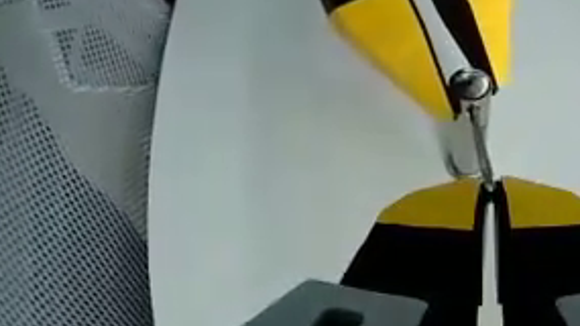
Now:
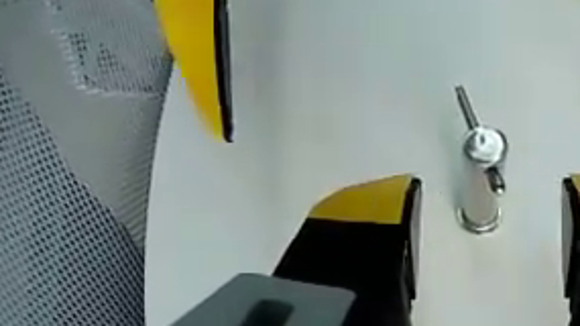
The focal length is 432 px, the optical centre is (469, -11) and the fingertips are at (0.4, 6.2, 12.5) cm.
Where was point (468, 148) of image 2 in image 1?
[453, 88]
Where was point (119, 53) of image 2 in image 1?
[124, 45]
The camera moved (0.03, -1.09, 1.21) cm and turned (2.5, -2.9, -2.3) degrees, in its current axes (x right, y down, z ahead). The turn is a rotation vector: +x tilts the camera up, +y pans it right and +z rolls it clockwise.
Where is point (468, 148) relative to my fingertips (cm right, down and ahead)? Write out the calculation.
Same point in image 1: (453, 88)
Lens distortion: too large to triangulate
Depth ≈ 11.9 cm
Right of the camera ≈ 0.0 cm
Down from the camera ≈ 4.6 cm
Offset = (right, down, depth) - fingertips = (0.0, 4.6, 11.9) - (0.4, 6.2, 12.5) = (-0.4, -1.6, -0.6) cm
Between the fingers? maybe
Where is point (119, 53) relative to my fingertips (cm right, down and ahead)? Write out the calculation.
Same point in image 1: (124, 45)
Lens distortion: too large to triangulate
Depth ≈ 19.2 cm
Right of the camera ≈ -20.9 cm
Down from the camera ≈ 3.9 cm
Offset = (right, down, depth) - fingertips = (-20.9, 3.9, 19.2) - (0.4, 6.2, 12.5) = (-21.3, -2.3, 6.7) cm
Between the fingers? no
